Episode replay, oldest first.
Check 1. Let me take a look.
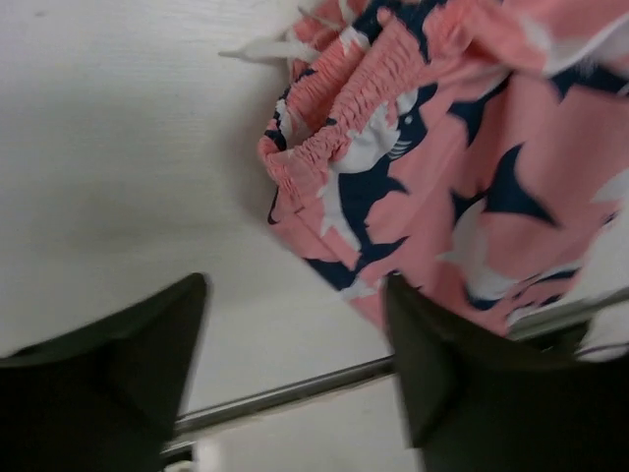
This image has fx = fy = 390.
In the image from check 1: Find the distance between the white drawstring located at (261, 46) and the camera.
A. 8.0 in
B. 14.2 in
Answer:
A.
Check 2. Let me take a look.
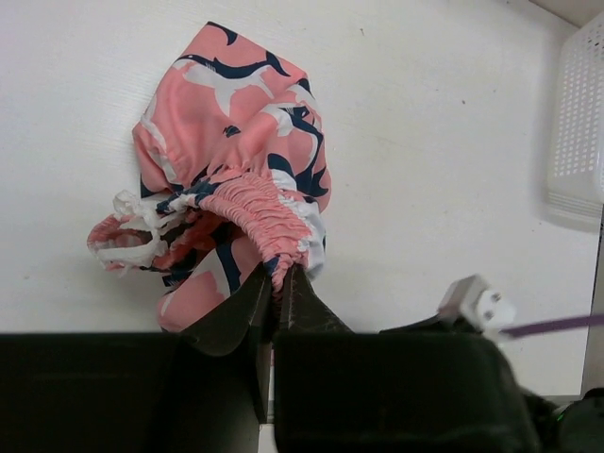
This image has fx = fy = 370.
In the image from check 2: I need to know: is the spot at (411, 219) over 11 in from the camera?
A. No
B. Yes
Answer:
B.
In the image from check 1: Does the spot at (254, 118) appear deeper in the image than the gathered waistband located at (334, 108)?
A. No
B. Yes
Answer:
B.
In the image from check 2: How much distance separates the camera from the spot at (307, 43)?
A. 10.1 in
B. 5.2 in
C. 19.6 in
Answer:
C.
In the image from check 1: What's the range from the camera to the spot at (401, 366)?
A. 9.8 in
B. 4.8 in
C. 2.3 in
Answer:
B.
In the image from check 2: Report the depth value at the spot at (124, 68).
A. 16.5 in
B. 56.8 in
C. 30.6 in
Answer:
A.
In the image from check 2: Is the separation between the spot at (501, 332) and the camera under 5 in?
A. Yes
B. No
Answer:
B.
